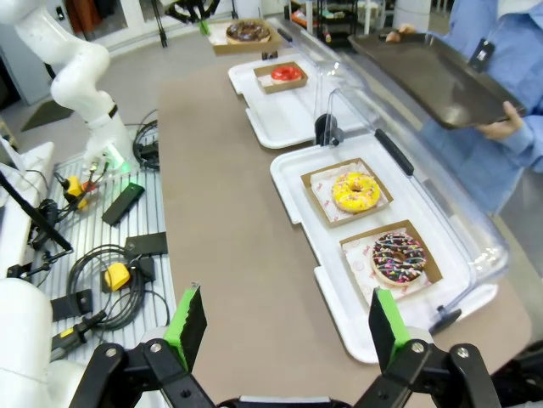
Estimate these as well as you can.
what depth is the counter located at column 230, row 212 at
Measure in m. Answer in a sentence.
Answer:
It's roughly 0.612 meters from the lens.
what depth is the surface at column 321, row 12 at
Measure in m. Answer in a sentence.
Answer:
It's roughly 2.882 meters from the lens.
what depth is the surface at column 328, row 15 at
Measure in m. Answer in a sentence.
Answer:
It's roughly 2.874 meters from the lens.
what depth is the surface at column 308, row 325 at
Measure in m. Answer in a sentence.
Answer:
It's roughly 0.464 meters from the lens.
